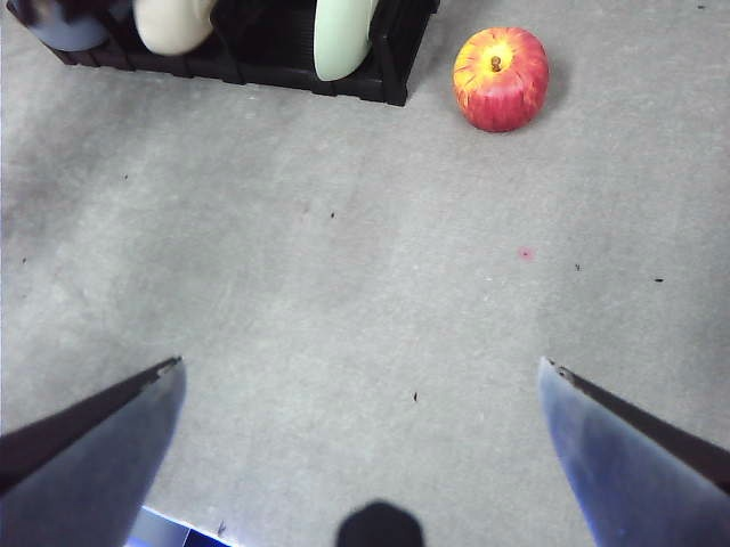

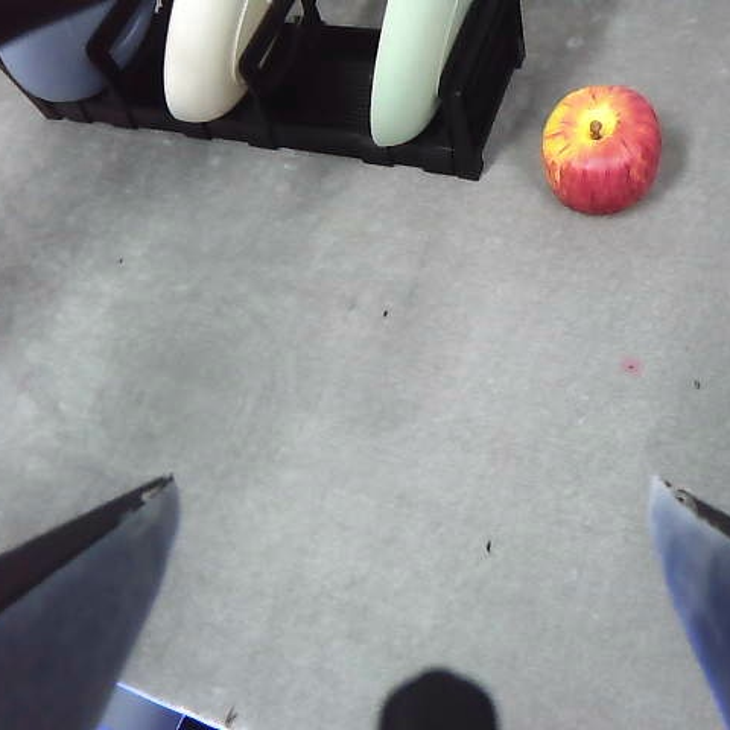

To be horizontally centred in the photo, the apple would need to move left.
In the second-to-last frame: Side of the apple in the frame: right.
